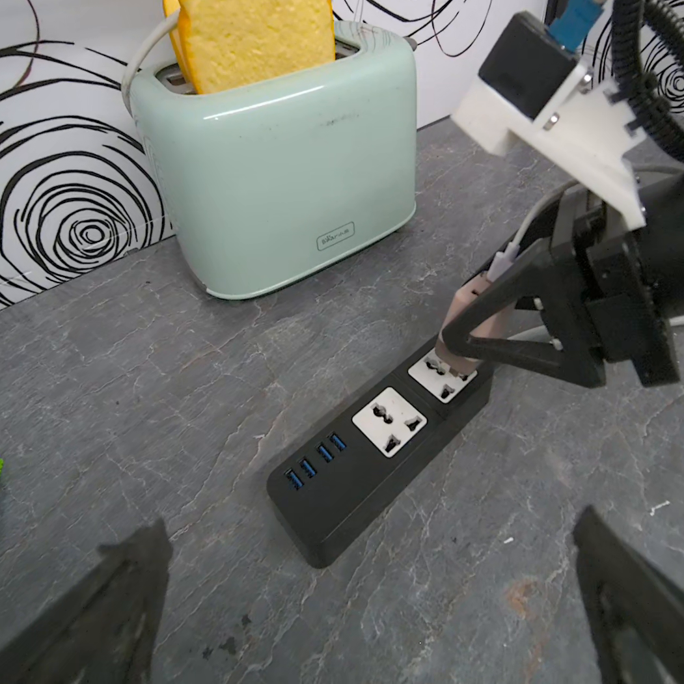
[request] How far is it, along the gripper's heading, from the fingertips to the black power strip located at (369, 449)?
(a) 6.6 centimeters
(b) 12.7 centimeters
[reply] b
[request] Follow the gripper's pointing line: does it get within 4 centimeters of the black power strip located at (369, 449)?
(a) No
(b) Yes
[reply] a
